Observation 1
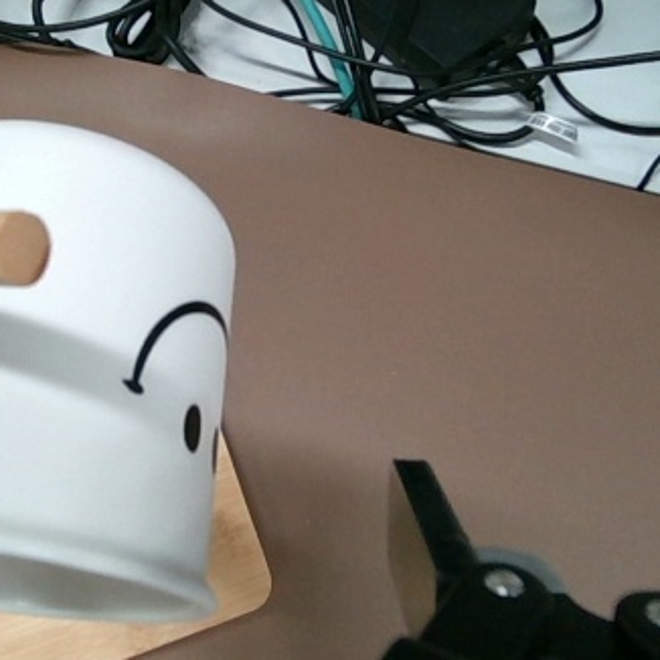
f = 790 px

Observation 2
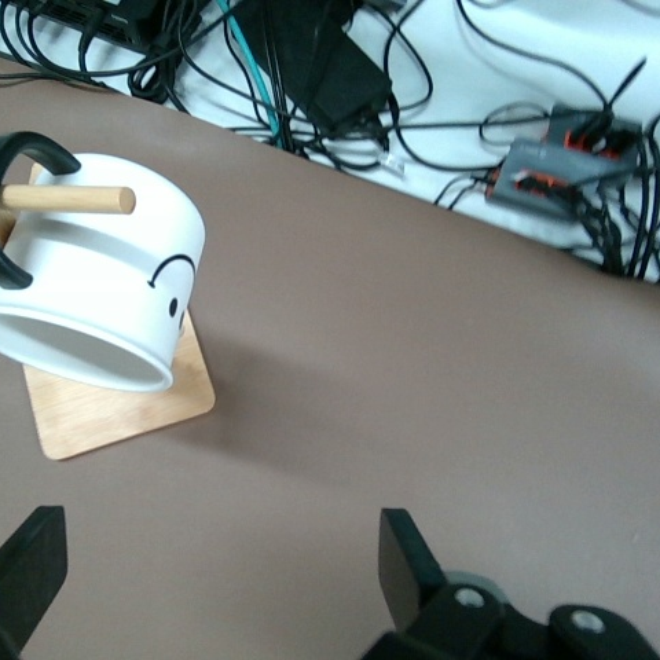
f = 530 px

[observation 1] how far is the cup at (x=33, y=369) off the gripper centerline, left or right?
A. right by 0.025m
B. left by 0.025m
B.
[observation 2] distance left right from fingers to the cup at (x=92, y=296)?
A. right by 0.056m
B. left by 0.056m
B.
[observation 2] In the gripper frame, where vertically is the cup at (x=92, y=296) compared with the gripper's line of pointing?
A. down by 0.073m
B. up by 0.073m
B.
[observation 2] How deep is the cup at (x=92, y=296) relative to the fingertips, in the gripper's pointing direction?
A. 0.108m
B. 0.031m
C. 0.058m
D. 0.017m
C.
